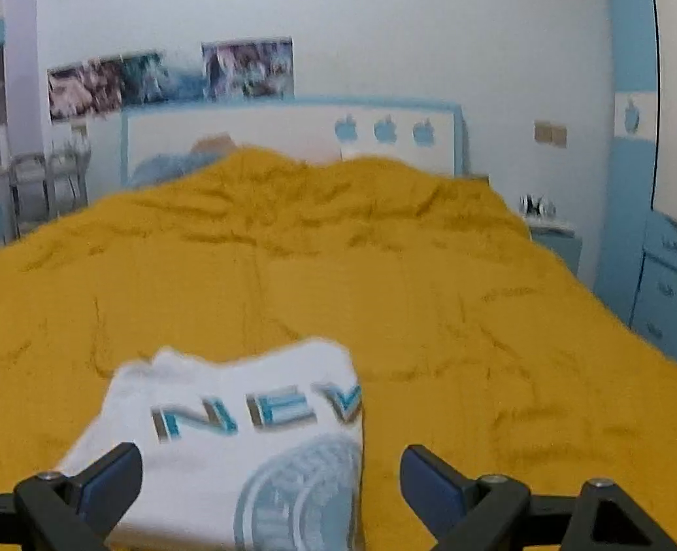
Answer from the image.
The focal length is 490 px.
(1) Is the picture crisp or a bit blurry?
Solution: A bit soft and blurry.
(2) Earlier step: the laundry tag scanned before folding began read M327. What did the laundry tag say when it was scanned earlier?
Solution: The laundry tag read M327.
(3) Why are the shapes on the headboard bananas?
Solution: They're not bananas; they're blue apples.
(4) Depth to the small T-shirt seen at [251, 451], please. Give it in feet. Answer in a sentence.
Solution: The small T-shirt seen at [251, 451] has a depth from the camera of 1.1 ft.
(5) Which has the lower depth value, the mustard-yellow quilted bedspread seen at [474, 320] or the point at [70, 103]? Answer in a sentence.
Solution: Of the mustard-yellow quilted bedspread seen at [474, 320] and the point at [70, 103], the camera is closer to the mustard-yellow quilted bedspread seen at [474, 320].
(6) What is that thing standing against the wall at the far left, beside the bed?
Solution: It looks like a grey metal-framed chair or rack.
